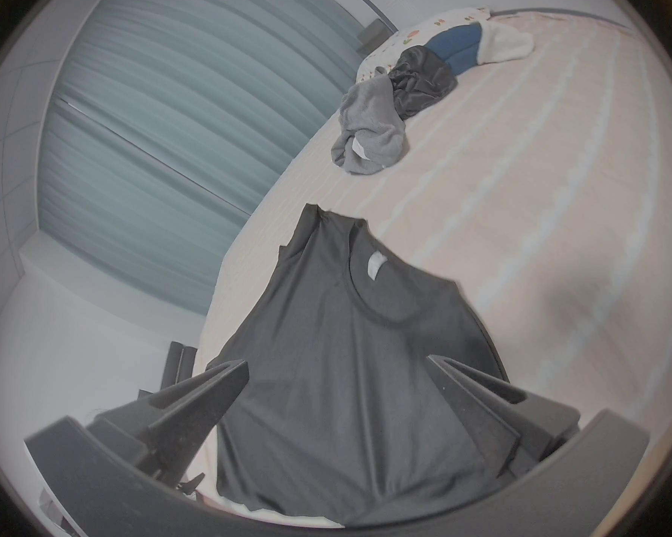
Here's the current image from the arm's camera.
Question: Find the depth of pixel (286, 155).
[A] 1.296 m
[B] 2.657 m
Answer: A

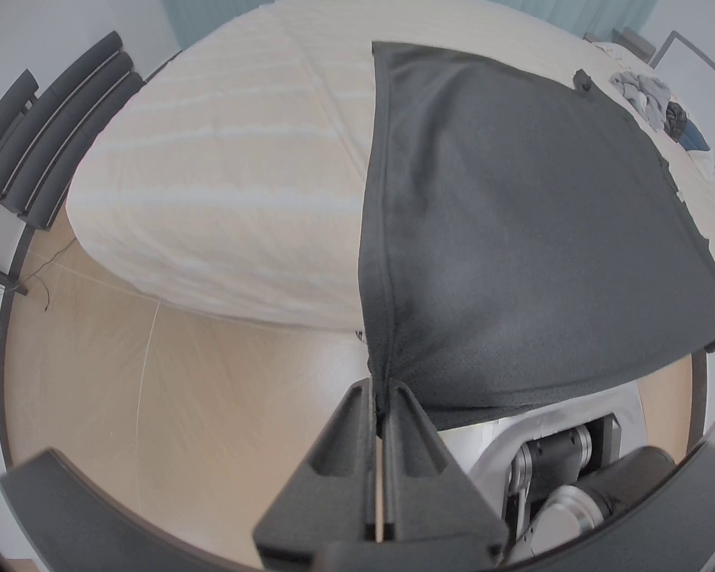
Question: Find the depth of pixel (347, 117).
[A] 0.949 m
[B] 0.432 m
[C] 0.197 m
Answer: C

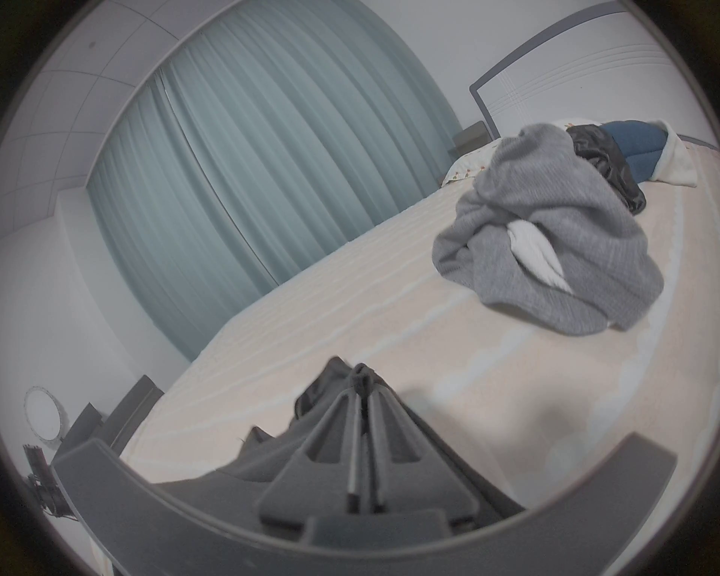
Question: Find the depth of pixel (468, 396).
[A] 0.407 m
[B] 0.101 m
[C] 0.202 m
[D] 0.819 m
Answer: B

